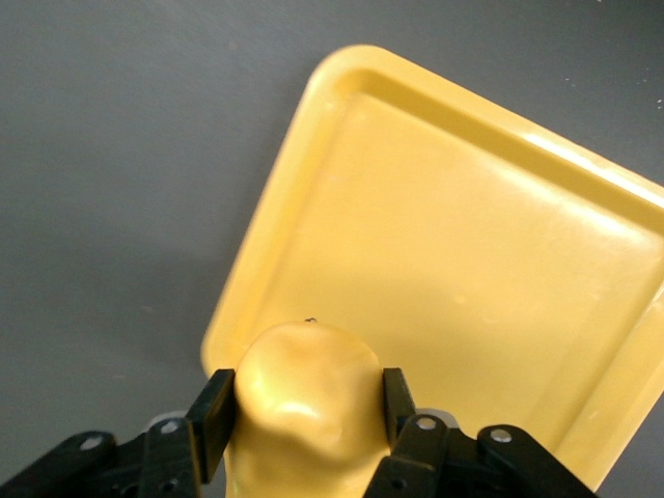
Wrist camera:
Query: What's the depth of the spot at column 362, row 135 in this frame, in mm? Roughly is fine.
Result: Approximately 288 millimetres.
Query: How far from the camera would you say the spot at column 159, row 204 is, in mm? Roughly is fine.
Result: Approximately 298 millimetres.
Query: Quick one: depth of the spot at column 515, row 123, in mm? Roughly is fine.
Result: Approximately 260 millimetres.
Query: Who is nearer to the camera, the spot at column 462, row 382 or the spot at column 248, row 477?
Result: The spot at column 248, row 477.
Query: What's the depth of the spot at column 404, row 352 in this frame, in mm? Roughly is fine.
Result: Approximately 318 millimetres.
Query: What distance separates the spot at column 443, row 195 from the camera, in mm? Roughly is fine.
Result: Approximately 295 millimetres.
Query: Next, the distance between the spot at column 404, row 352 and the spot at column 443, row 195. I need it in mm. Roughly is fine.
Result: Approximately 125 millimetres.
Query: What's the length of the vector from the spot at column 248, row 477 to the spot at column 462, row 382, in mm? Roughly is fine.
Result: Approximately 231 millimetres.
